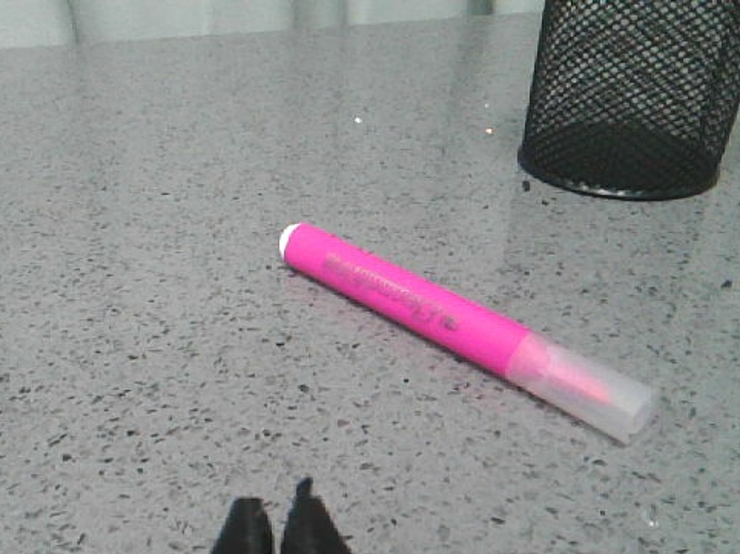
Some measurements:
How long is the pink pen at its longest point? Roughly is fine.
Somewhere around 0.12 m.

